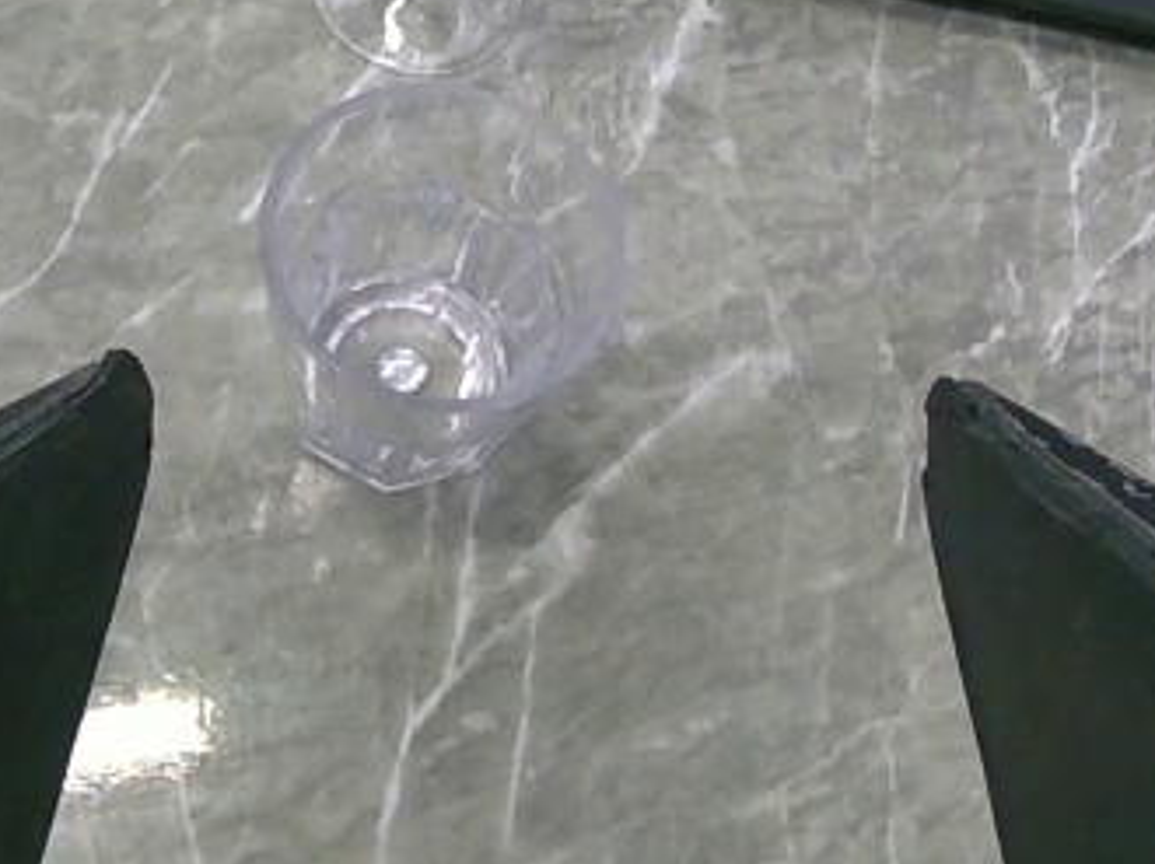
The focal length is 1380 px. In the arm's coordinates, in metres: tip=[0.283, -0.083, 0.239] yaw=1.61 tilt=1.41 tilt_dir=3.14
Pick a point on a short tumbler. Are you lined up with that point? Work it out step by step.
Short tumbler: at (439, 232)
Spot straight below the gripper: (338, 749)
Offset right in the picture ≈ 0.014 m
Offset up in the picture ≈ 0.143 m
Picture right, in the arm's axes = (cos(yaw), sin(yaw)) = (cos(1.61), sin(1.61)) = (-0.039, 0.999)
Picture up, in the arm's axes = (-sin(yaw), cos(yaw)) = (-0.999, -0.039)
Move = offset right * picture right + offset up * picture up = 0.014 * (-0.039, 0.999) + 0.143 * (-0.999, -0.039) = (-0.143, 0.008) m
New position = tip + move = (0.283, -0.083) + (-0.143, 0.008) = (0.140, -0.075) m
Distance to move = sqrt((-0.143)^2 + 0.008^2) = 0.143 m
Lined up (within 0.02 m)? 0.143 >= 0.02, so no
